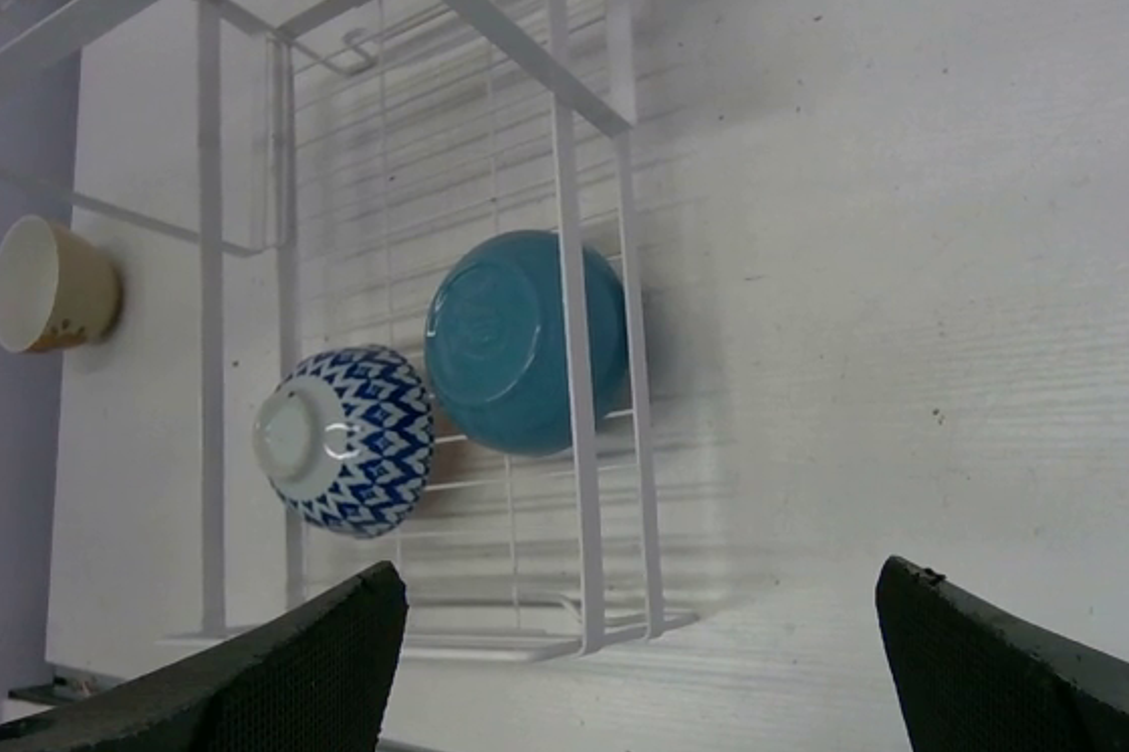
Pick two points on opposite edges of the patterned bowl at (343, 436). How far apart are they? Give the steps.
Actual size ≈ 9.7 cm
Opposite edges: (289, 375), (416, 502)
Apparent size = √((416 − 289)² + (502 − 375)²) = 180 px
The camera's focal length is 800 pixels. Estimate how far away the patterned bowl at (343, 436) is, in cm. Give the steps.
Depth = focal length × actual size / apparent size = 800 × 9.7 / 180 = 43.1 cm
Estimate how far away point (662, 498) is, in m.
0.420
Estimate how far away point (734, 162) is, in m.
0.409
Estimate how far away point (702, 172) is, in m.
0.418
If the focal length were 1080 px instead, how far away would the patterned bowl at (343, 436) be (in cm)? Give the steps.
Depth = focal length × actual size / apparent size = 1080 × 9.7 / 180 = 58.2 cm
